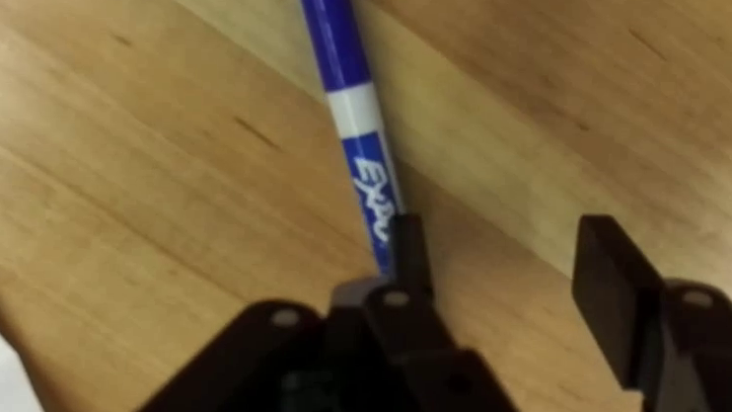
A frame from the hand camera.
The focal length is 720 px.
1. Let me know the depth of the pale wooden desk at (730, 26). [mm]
The pale wooden desk at (730, 26) sits about 177 millimetres away.
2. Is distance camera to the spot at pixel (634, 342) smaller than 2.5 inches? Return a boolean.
false
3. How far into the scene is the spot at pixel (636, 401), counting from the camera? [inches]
Looks like 8 inches.
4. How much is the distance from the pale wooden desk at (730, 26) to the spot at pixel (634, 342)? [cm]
Approximately 9 centimetres.
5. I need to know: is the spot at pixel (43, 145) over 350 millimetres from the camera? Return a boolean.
false
